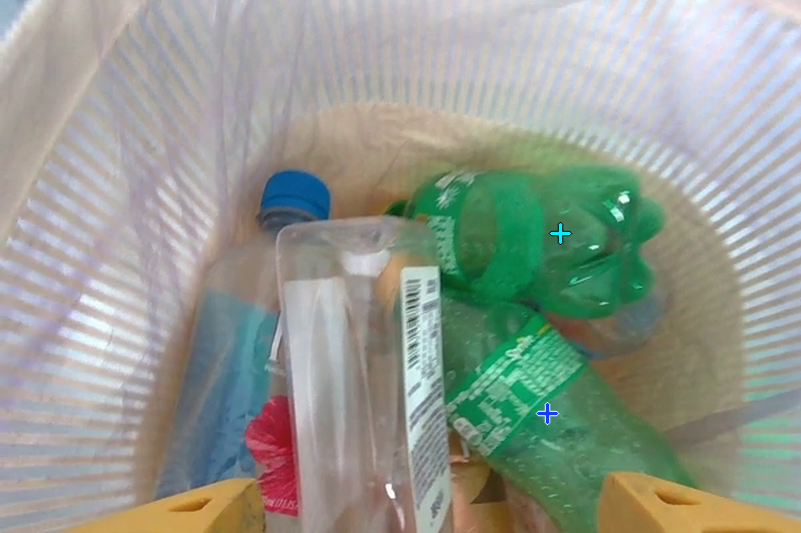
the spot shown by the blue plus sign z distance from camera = 20.1 centimeters
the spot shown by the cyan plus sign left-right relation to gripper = Right
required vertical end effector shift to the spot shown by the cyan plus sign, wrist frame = 1.1 centimeters up
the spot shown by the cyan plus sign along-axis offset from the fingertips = 12.3 centimeters
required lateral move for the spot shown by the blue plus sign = Right
